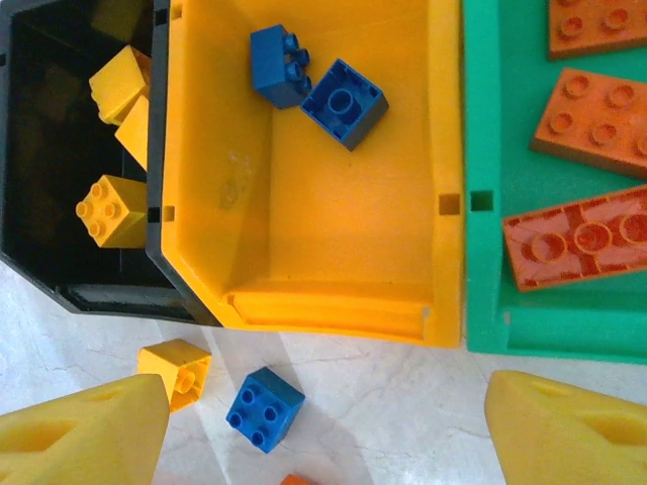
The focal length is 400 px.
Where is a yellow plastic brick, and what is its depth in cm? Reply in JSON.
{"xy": [178, 361], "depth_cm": 23.1}
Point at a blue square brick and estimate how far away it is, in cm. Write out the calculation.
Location: (345, 103)
Edges: (319, 82), (372, 126)
Size in pixels = sqrt((372 - 319)**2 + (126 - 82)**2) = 69 px
Actual size ~ 3.5 cm
Distance from the camera = focal length * actual size / size in pixels = 400 * 3.5 / 69 = 20.3 cm
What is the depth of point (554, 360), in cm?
18.3
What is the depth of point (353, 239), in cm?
21.7
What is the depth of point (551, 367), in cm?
18.3
